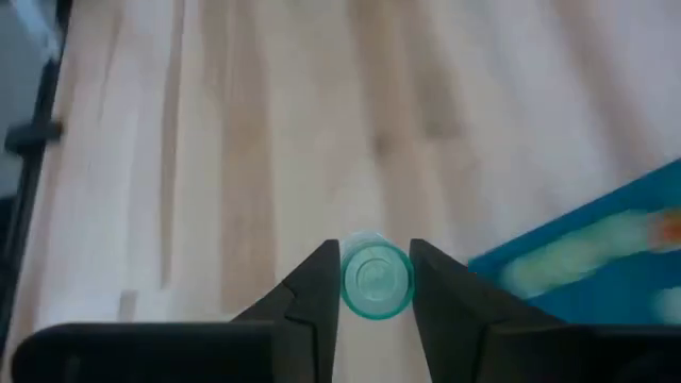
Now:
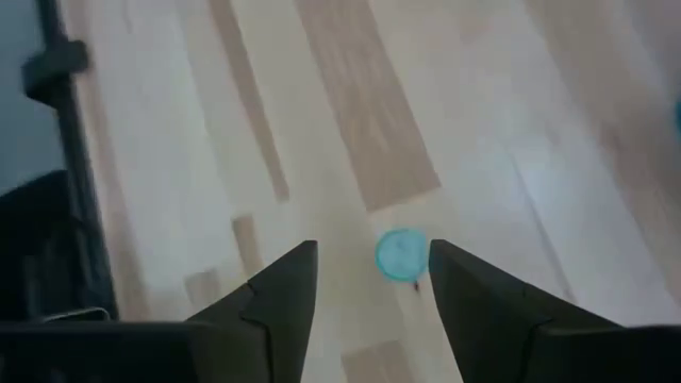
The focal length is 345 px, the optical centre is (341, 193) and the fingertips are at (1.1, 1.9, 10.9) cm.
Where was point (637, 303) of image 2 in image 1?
out of view
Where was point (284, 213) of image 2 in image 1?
[161, 299]
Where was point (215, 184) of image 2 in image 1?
[119, 260]
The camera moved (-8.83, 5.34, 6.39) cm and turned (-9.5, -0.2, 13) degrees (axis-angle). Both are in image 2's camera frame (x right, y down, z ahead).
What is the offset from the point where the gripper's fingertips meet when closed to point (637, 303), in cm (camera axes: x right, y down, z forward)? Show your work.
Match in image 1: out of view, so can't triangulate
Depth by eye ≈ 17.6 cm
Right of the camera ≈ 15.3 cm
Down from the camera ≈ 5.7 cm
Offset = (right, down, depth) - fingertips = (15.3, 5.7, 17.6) - (1.1, 1.9, 10.9) = (14.2, 3.8, 6.7) cm
Between the fingers? no
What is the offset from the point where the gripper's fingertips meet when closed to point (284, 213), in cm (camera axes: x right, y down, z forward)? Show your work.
Match in image 1: (161, 299)
Lens distortion: small
Without the rotation = (161, 299) rotated by (9.5, 0.2, -13) degrees = (191, 275)
Disparity in x = 191 - 284 = -93 px
Pixels from centre = 191 - 341 = -150 px
Depth = (focal length * move right - pixels from centre * move ahead) / disparity = (345 * (-8.83) - (-150) * 6.39) / (-93) = (-3046.35 - (-958.5)) / (-93) = -2087.85 / (-93) = 22.4 cm
Right of the camera = (x - centre x) * depth / focal length = (284 - 341) * 22.4 / 345 = -3.7 cm
Down from the camera = (y - centre y) * depth / focal length = (213 - 193) * 22.4 / 345 = 1.3 cm
Offset = (right, down, depth) - fingertips = (-3.7, 1.3, 22.4) - (1.1, 1.9, 10.9) = (-4.8, -0.6, 11.5) cm
Between the fingers? no
